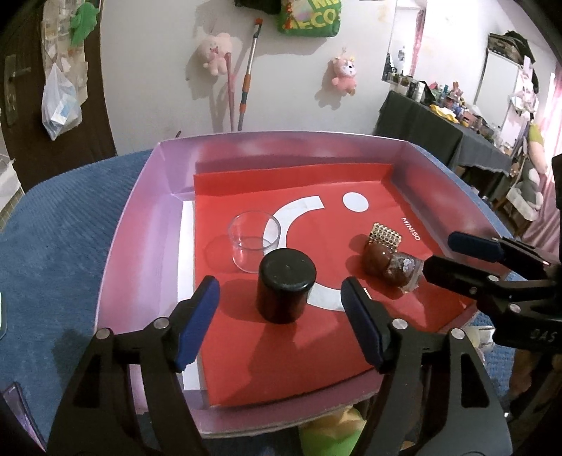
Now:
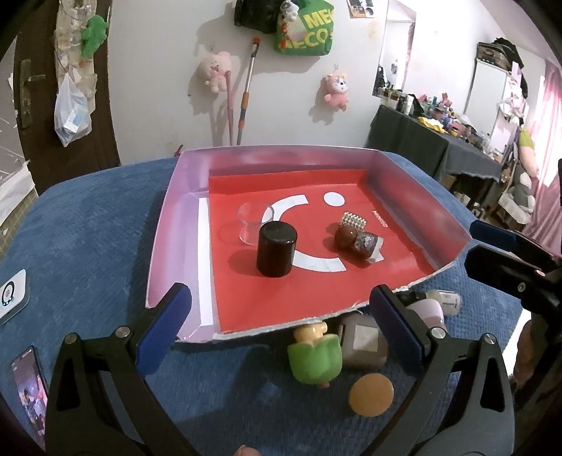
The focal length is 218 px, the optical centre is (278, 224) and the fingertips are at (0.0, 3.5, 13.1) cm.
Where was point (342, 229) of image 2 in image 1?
[372, 248]
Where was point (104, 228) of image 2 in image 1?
[73, 243]
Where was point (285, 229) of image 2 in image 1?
[297, 262]
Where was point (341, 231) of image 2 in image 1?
[371, 251]
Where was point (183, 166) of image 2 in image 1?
[161, 160]
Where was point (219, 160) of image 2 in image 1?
[209, 151]
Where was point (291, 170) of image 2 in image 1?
[301, 164]
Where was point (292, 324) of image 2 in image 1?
[310, 418]
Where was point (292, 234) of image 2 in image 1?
[309, 273]
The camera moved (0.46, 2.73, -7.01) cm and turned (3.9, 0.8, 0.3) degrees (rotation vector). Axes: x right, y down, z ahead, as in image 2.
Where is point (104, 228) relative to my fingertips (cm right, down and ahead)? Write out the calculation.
Same point in image 1: (73, 243)
Lens distortion: too large to triangulate
Estimated depth ≈ 22.6 cm
Right of the camera ≈ -23.8 cm
Down from the camera ≈ 0.6 cm
From the fingertips = (right, down, depth) − fingertips = (-23.8, 0.6, 22.6) − (0.0, 3.5, 13.1) = (-23.8, -2.9, 9.5) cm
Between the fingers? no
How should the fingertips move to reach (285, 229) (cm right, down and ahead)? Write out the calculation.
Same point in image 1: (297, 262)
Lens distortion: small
With the camera's turn undone = (297, 262) rotated by (-3.9, -0.8, -0.3) degrees = (294, 277)
Disparity in y = 277 − 229 = 48 px
Pixels from centre = 277 − 224 = 53 px
Depth = (focal length × move down − pixels from centre × move ahead) / disparity = (218 × 2.73 − 53 × (-7.01)) / 48 = (595.14 − (-371.53)) / 48 = 966.67 / 48 = 20.1 cm
Right of the camera = (x − centre x) × depth / focal length = (285 − 278) × 20.1 / 218 = 0.6 cm
Down from the camera = (y − centre y) × depth / focal length = (229 − 224) × 20.1 / 218 = 0.5 cm
From the fingertips = (right, down, depth) − fingertips = (0.6, 0.5, 20.1) − (0.0, 3.5, 13.1) = (0.6, -3.0, 7.0) cm
Between the fingers? no
